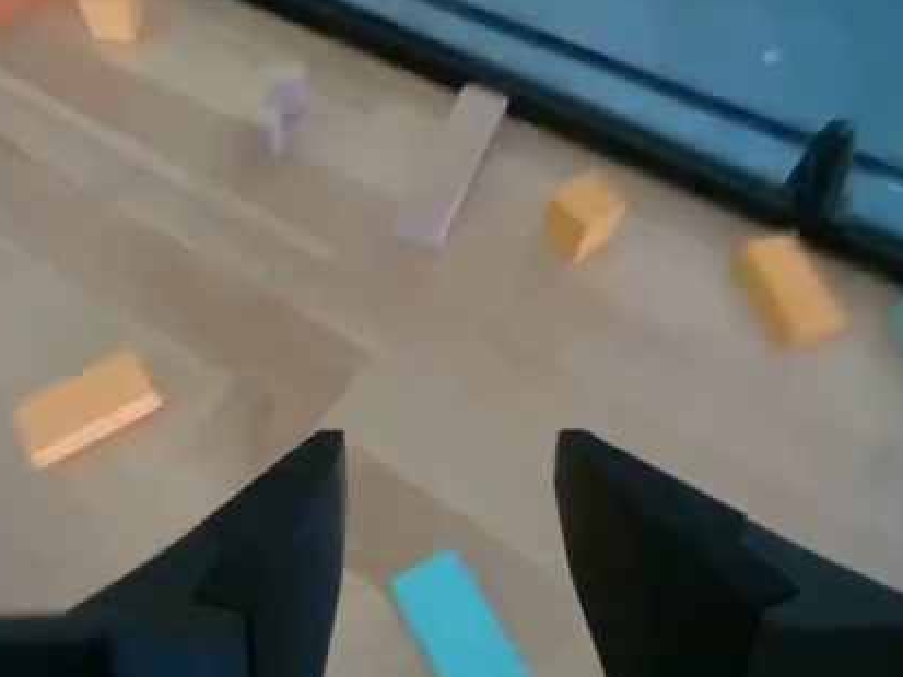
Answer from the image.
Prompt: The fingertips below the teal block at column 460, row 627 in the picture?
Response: no

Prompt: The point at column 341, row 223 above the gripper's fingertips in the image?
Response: yes

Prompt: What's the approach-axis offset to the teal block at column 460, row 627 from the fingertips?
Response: ~12.6 centimeters

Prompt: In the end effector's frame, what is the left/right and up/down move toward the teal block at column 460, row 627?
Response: 1.5 centimeters right; 14.4 centimeters down

